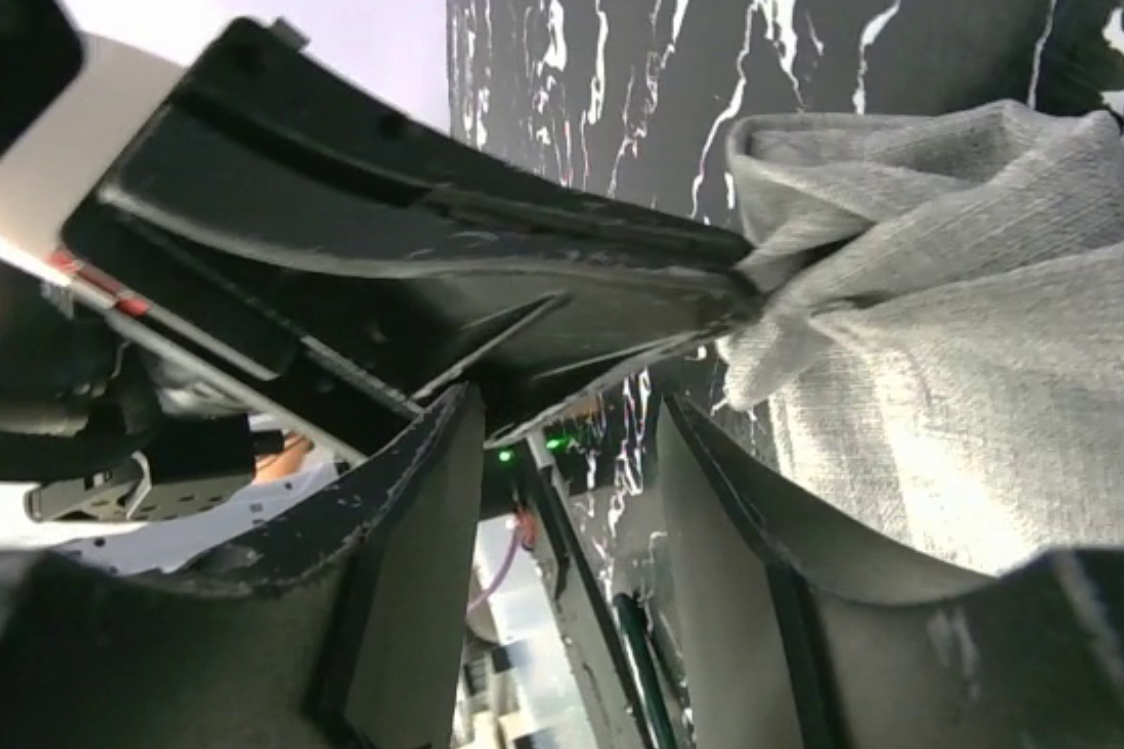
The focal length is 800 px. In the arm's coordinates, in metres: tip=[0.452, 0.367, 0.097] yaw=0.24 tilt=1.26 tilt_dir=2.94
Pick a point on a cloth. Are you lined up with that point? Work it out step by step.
Cloth: pixel (979, 353)
Going straight down, the gripper lands at: (792, 356)
Offset right in the image ≈ 0.033 m
Offset up in the image ≈ 0.017 m
Image right, in the arm's axes = (cos(yaw), sin(yaw)) = (cos(0.24), sin(0.24)) = (0.971, 0.238)
Image up, in the arm's axes = (-sin(yaw), cos(yaw)) = (-0.238, 0.971)
Move = offset right * image right + offset up * image up = 0.033 * (0.971, 0.238) + 0.017 * (-0.238, 0.971) = (0.028, 0.024) m
New position = tip + move = (0.452, 0.367) + (0.028, 0.024) = (0.480, 0.391) m
Length of the move = sqrt(0.028^2 + 0.024^2) = 0.037 m
Lined up (within 0.02 m)? 0.037 >= 0.02, so no
